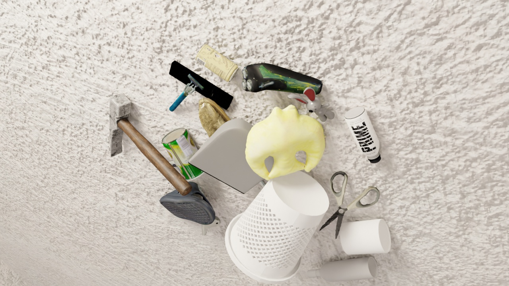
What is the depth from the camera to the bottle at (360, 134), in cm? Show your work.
Opposite edges: (352, 108), (377, 162)
True size parallel to the image plane ≈ 11.3 cm
Apparent size = √((377 - 352)² + (162 - 108)²) = 60 px
Focal length ≈ 360 px
Distance from the camera = focal length · true size / apparent size = 360 · 11.3 / 60 = 67.8 cm
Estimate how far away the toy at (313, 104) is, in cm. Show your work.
Opposite edges: (294, 93), (330, 119)
True size parallel to the image plane ≈ 8.2 cm
Apparent size = √((330 - 294)² + (119 - 93)²) = 44 px
Distance from the camera = focal length · true size / apparent size = 360 · 8.2 / 44 = 67.1 cm
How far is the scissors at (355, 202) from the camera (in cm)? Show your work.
Opposite edges: (346, 174), (319, 230)
True size parallel to the image plane ≈ 13.8 cm
Apparent size = √((346 - 319)² + (230 - 174)²) = 62 px
Distance from the camera = focal length · true size / apparent size = 360 · 13.8 / 62 = 80.1 cm
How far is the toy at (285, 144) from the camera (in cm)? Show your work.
Opposite edges: (245, 142), (325, 142)
True size parallel to the image plane ≈ 15.9 cm
Apparent size = 325 - 245 = 80 px
Distance from the camera = focal length · true size / apparent size = 360 · 15.9 / 80 = 71.5 cm
